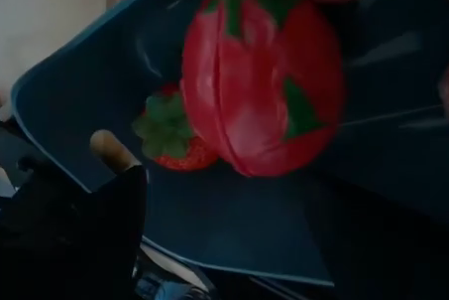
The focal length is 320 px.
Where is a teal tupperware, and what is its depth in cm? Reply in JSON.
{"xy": [72, 75], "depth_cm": 12.1}
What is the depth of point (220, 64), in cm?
7.9
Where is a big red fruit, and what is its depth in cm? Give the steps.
Position in the image: (262, 75)
Endpoints: (218, 154), (307, 1)
Span in pixels = sqrt((307 - 218)^2 + (154 - 1)^2) = 177 px
Real span: about 4.6 cm
Depth = focal length * real span / span in pixels = 320 * 4.6 / 177 = 8.3 cm
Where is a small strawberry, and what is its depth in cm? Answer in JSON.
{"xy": [172, 139], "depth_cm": 12.0}
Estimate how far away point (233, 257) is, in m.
0.12
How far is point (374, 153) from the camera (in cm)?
11.5
